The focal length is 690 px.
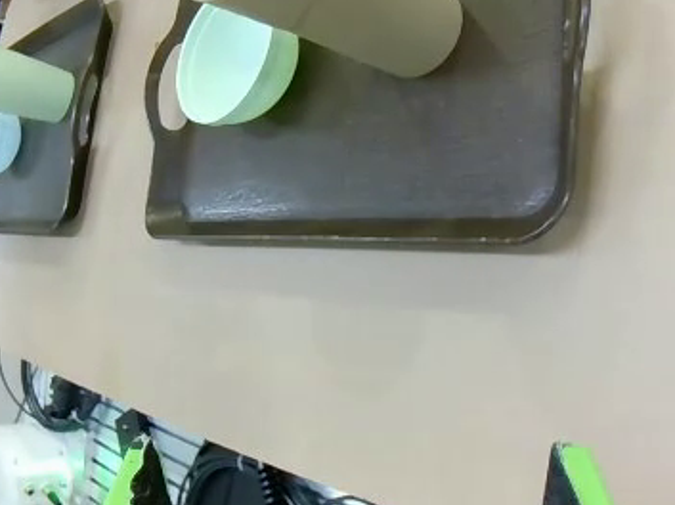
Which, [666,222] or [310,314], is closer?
[666,222]

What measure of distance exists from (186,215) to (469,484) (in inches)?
13.22

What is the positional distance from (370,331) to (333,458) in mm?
88

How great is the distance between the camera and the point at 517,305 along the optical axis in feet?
1.203

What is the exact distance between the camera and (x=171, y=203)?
1.950 feet

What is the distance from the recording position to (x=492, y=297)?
0.378m

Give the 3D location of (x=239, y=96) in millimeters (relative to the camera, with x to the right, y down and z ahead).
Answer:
(-67, -106, 463)

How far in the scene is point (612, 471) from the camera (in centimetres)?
31.5

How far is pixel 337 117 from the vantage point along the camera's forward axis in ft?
1.559

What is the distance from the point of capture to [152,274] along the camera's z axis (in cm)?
61.8

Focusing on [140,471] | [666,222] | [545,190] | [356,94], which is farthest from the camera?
[356,94]

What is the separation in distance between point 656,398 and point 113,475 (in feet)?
2.596

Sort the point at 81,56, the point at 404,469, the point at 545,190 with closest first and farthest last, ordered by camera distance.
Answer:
the point at 545,190
the point at 404,469
the point at 81,56

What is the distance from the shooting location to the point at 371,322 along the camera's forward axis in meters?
0.435

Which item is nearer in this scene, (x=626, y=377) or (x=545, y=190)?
(x=626, y=377)

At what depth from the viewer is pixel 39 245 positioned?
80.9 centimetres

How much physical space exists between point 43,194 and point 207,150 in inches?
13.67

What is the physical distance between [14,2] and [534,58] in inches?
39.98

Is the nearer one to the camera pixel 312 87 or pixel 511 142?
pixel 511 142

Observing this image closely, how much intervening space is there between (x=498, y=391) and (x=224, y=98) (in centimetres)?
27.4

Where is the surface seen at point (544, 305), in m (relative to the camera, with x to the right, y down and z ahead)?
(0.109, 0.028, 0.355)

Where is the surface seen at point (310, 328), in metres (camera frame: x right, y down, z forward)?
(-0.018, 0.051, 0.471)

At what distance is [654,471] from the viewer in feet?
0.983
